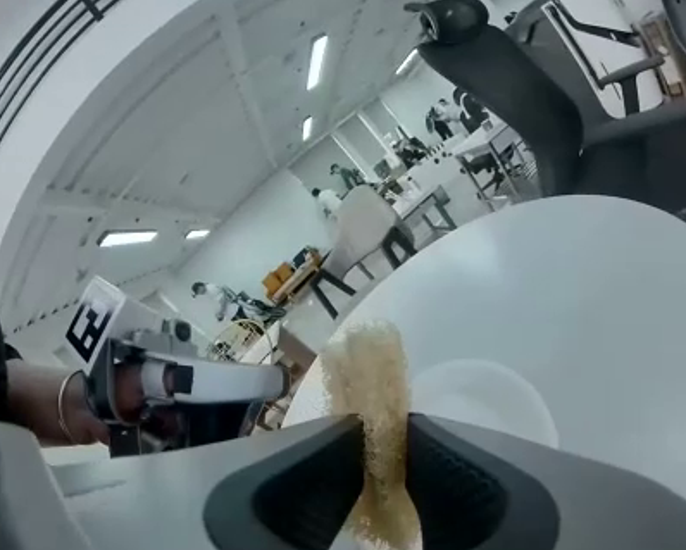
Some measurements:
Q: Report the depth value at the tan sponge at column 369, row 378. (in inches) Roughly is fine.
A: 4 in
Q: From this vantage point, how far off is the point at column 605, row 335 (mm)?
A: 107 mm
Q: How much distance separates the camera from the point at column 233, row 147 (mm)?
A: 3681 mm
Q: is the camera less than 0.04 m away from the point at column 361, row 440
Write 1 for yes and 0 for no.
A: 0
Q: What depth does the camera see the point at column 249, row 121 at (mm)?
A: 3370 mm
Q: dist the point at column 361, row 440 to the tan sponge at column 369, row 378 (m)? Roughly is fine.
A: 0.03 m
